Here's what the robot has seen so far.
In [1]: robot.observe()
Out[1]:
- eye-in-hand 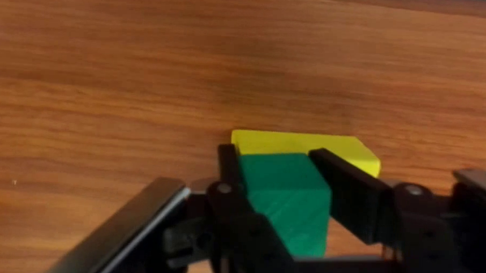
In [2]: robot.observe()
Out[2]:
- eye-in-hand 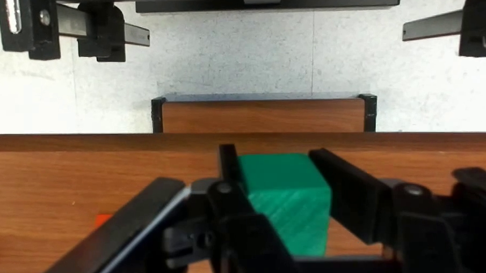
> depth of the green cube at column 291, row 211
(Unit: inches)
It's roughly 6 in from the lens.
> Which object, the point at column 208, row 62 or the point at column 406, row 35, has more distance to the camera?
I'd go with the point at column 208, row 62.
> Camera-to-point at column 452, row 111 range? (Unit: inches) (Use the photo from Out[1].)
8 in.
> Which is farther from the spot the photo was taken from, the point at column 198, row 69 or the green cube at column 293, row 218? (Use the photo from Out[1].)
That's the point at column 198, row 69.
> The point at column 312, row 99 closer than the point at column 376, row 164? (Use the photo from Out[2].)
no
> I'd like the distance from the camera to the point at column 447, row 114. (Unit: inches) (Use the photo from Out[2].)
Depth: 39 in.
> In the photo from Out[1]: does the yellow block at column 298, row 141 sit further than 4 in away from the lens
yes
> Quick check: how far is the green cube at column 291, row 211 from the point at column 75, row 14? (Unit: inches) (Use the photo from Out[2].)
Around 7 in, point to point.
